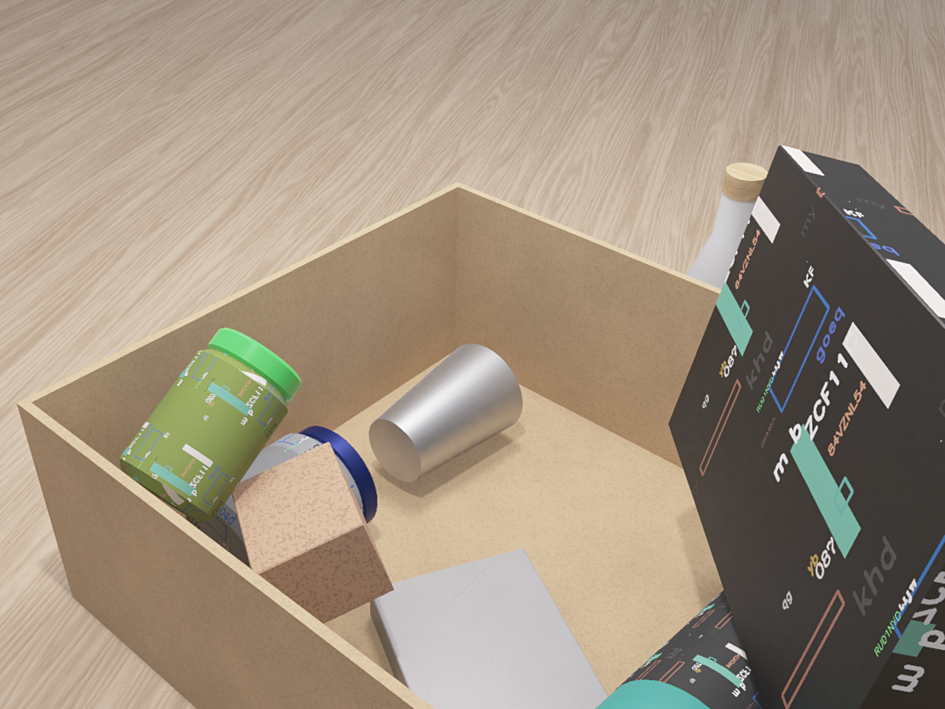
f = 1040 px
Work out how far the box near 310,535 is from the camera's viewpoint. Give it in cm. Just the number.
57.3
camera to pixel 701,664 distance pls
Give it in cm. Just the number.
51.9
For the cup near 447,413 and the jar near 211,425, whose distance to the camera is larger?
cup
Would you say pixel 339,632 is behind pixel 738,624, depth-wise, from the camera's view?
Yep.
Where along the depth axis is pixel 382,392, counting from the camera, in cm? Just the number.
89.7
